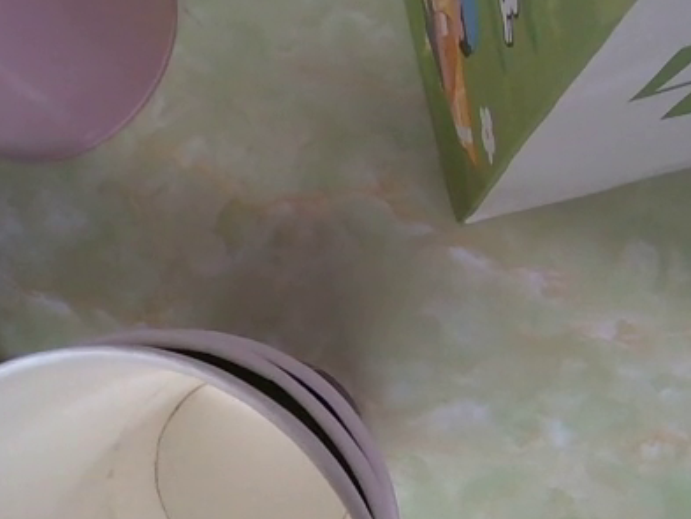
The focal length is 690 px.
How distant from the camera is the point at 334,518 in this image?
22.1cm

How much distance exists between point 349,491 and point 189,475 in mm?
130

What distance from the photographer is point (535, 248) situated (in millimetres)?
239

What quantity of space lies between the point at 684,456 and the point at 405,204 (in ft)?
0.43

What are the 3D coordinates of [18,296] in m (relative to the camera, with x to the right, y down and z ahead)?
(-0.120, 0.014, 0.254)

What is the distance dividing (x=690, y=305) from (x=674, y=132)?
0.319 ft

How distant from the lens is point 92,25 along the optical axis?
0.674ft

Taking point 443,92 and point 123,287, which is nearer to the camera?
point 443,92

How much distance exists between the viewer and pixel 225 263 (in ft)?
0.81

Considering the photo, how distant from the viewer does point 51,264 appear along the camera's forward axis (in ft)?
0.83

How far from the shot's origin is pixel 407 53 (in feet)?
0.81

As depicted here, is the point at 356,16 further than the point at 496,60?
Yes

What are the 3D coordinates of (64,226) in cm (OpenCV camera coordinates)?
(-10.3, -1.2, 25.5)

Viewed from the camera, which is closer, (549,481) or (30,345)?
(549,481)

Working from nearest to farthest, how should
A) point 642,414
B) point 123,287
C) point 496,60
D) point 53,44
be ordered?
point 496,60 < point 53,44 < point 642,414 < point 123,287

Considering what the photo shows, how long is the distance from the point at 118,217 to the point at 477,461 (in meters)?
0.16

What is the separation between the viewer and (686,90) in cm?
12.4

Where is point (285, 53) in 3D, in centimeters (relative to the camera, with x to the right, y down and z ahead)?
(-2.1, -7.3, 25.3)

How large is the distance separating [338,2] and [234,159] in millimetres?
67

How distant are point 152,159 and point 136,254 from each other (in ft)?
0.11

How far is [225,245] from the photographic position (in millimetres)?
249

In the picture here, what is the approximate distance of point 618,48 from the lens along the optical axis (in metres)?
0.09

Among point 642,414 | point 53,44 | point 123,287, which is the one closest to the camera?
point 53,44
